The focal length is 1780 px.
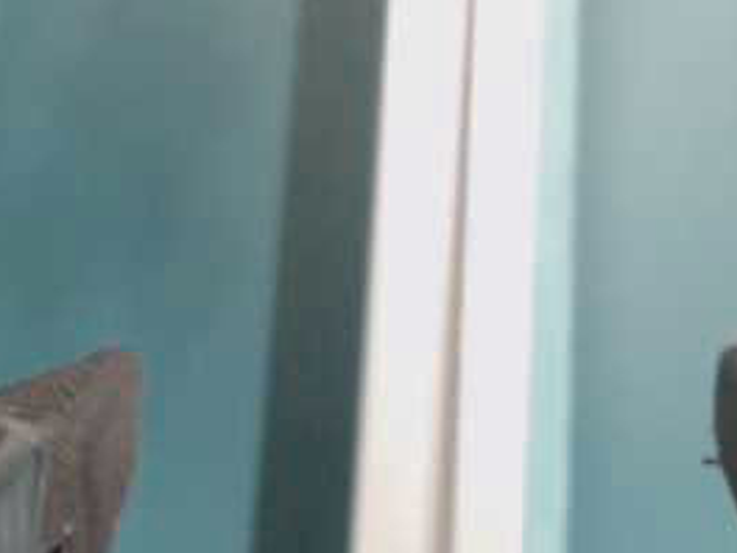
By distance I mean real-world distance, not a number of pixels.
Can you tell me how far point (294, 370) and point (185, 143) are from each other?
0.186 feet

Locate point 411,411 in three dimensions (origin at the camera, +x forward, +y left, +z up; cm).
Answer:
(34.8, -0.8, -2.7)

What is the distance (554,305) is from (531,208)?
26 mm

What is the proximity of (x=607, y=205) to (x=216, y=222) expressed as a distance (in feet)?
0.28

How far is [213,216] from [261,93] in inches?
1.23

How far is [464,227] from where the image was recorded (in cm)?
36.2

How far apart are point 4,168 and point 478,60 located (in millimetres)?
104

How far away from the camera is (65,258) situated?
1.232 feet

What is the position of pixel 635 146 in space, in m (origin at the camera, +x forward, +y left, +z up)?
(0.391, -0.059, 0.029)

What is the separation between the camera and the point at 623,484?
1.188 feet

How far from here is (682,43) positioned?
0.40 metres

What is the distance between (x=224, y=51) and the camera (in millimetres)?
396

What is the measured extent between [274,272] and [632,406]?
0.08 m

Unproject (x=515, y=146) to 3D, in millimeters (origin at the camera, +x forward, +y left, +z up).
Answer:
(367, -30, 27)

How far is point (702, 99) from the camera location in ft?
1.30

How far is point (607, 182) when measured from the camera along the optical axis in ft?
1.27

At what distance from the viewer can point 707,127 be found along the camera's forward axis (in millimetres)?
392

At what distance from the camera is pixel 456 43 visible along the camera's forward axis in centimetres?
38.1
